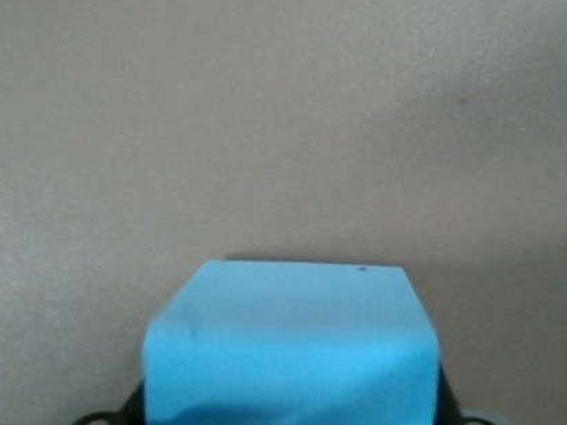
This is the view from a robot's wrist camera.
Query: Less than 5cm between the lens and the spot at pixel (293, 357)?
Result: No.
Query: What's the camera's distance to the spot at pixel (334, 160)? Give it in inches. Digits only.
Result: 6.5
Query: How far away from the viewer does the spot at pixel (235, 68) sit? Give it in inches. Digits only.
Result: 6.5
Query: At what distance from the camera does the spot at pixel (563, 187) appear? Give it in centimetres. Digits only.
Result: 16.2
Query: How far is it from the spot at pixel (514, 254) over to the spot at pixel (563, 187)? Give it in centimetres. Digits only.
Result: 2.7
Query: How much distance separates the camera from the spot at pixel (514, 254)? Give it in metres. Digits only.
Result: 0.164
